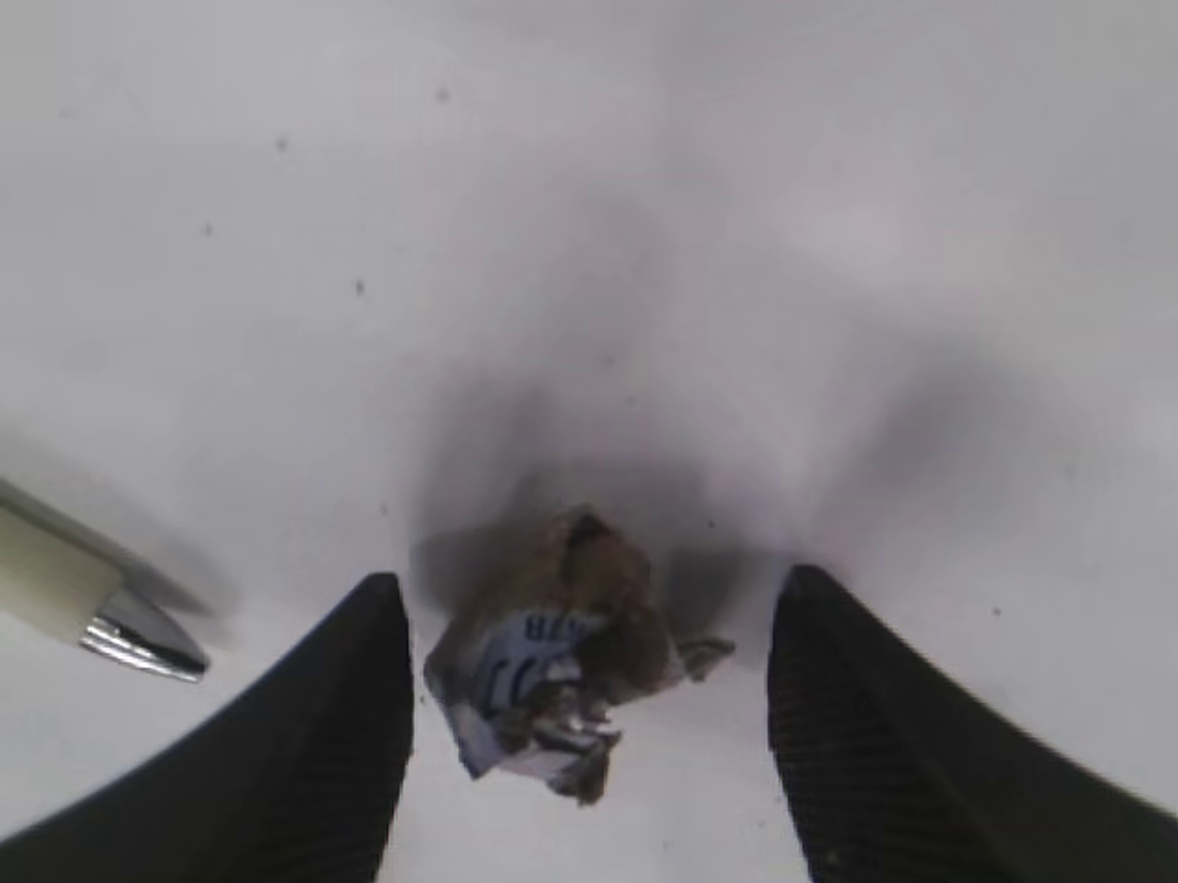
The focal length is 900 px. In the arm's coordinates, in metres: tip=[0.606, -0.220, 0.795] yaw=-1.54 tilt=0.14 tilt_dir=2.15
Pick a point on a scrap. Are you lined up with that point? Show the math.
Scrap: at (543, 672)
Spot straight below the gripper: (583, 596)
Error right in the picture ≈ -0.003 m
Error up in the picture ≈ 0.005 m (measured in the arm's xy plane; from this camera angle, the point appears below the landing spot)
Picture right, in the arm's axes = (cos(yaw), sin(yaw)) = (cos(-1.54), sin(-1.54)) = (0.031, -1.000)
Picture up, in the arm's axes = (-sin(yaw), cos(yaw)) = (1.000, 0.031)
Move = error right * picture right + error up * picture up = -0.003 * (0.031, -1.000) + 0.005 * (1.000, 0.031) = (0.005, 0.003) m
Target = tip + move = (0.606, -0.220) + (0.005, 0.003) = (0.611, -0.217) m
Length of the move = sqrt(0.005^2 + 0.003^2) = 0.006 m
Lined up (within 0.02 m)? 0.006 < 0.02, so yes
